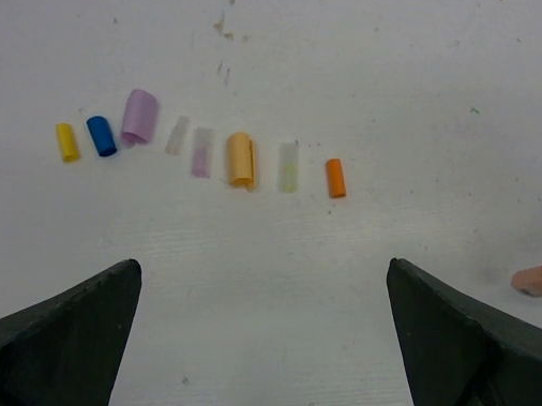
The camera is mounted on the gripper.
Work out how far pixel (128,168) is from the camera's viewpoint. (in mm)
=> That's 344 mm.
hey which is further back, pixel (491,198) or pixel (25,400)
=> Pixel (491,198) is deeper.
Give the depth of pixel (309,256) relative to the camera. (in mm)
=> Maybe 326 mm.
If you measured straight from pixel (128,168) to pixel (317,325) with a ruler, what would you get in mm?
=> Just about 195 mm.
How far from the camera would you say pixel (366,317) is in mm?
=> About 315 mm from the camera.
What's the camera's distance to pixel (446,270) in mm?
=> About 323 mm from the camera.
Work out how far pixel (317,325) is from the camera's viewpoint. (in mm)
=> Pixel (317,325) sits about 314 mm away.
